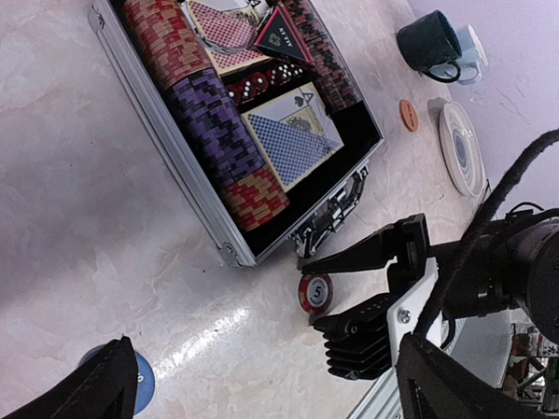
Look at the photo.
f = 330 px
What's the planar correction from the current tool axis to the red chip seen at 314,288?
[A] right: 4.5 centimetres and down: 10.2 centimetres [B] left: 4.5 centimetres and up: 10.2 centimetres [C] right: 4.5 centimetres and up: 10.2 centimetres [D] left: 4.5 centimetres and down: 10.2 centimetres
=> [A] right: 4.5 centimetres and down: 10.2 centimetres
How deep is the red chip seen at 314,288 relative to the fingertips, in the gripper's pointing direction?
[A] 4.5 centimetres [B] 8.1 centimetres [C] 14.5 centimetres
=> [C] 14.5 centimetres
